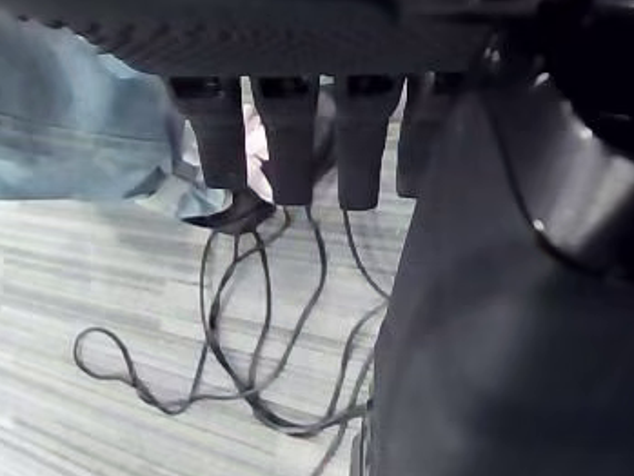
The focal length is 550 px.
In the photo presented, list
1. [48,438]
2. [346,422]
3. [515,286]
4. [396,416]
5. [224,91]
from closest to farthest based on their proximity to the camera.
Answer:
[515,286], [396,416], [224,91], [346,422], [48,438]

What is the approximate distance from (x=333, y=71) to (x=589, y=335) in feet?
0.157

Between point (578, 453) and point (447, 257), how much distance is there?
30 mm

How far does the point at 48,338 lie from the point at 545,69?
108.3 centimetres

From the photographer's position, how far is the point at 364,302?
2.267 feet

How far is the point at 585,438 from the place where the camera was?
0.066 metres

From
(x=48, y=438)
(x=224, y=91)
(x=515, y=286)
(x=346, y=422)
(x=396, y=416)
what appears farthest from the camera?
(x=48, y=438)

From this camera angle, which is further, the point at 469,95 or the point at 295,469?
the point at 295,469

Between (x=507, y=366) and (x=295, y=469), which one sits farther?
(x=295, y=469)

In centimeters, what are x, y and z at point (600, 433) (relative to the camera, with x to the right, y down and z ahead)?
(3.5, 2.4, 6.5)

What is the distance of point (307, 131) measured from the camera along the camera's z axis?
0.134 m

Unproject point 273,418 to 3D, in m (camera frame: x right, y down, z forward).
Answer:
(-0.057, 0.246, 0.754)

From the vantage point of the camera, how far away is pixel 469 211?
0.208ft

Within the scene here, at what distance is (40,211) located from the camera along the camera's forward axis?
103.4 centimetres

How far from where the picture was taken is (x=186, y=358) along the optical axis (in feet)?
2.754

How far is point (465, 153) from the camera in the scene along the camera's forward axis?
6.3 cm

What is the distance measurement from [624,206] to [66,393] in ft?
3.471

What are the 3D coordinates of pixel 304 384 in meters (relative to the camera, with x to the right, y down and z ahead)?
(-0.014, 0.194, 0.731)

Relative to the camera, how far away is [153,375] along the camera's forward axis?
2.853ft

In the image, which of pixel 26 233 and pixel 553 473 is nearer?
pixel 553 473

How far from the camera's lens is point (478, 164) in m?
0.061

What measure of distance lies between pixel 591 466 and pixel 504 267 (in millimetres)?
31
